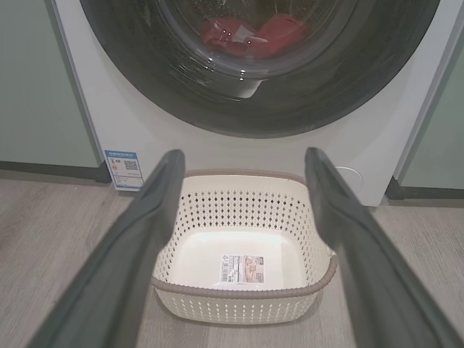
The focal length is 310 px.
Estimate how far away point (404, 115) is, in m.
0.564
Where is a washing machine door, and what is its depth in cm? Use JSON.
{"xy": [391, 67], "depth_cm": 46.4}
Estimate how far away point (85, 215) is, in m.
0.716
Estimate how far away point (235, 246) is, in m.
0.654
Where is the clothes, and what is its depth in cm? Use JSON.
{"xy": [254, 35], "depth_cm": 58.7}
